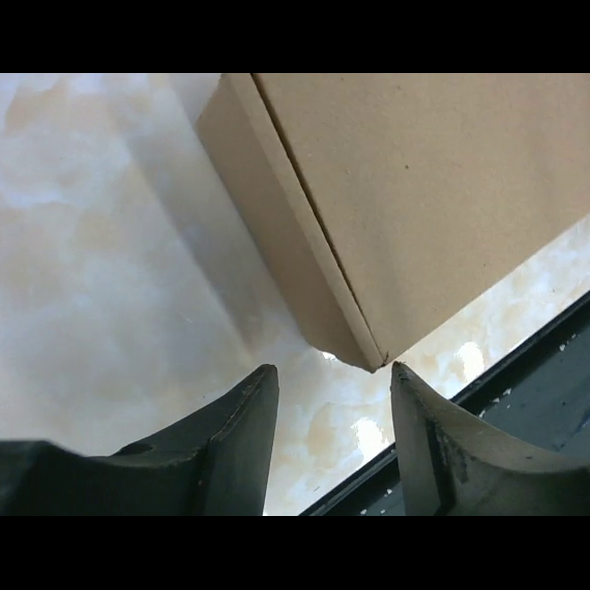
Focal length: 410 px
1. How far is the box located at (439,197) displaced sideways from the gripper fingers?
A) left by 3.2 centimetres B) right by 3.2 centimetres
B
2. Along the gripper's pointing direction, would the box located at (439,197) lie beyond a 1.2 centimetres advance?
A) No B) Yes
B
